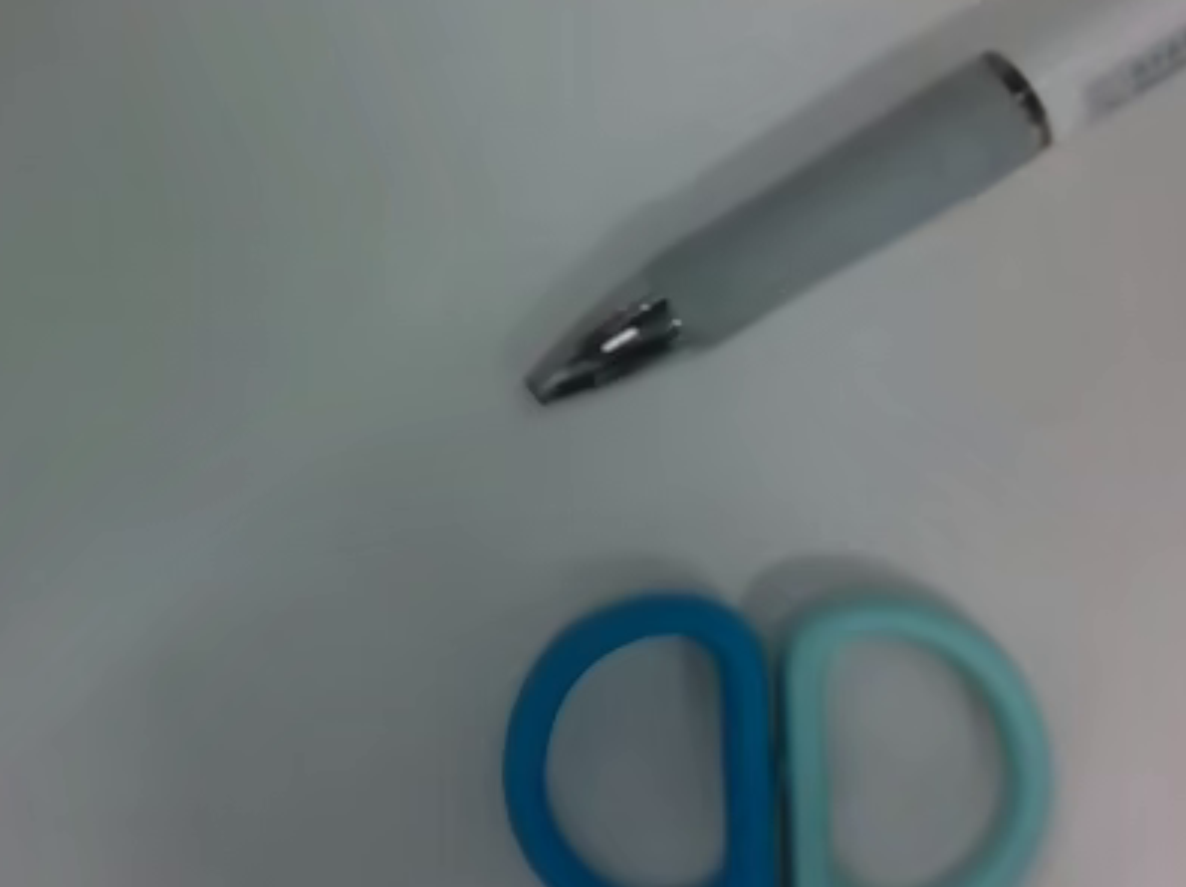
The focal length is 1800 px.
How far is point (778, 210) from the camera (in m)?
0.180
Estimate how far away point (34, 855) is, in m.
0.190
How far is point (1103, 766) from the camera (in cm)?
18.2
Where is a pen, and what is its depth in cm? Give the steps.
Position in the image: (987, 117)
Opposite edges: (880, 116), (938, 214)
Apparent size = √((938 - 880)² + (214 - 116)²) = 114 px
Physical size ≈ 1.1 cm
Distance = focal length · physical size / apparent size = 1800 · 1.1 / 114 = 17.4 cm
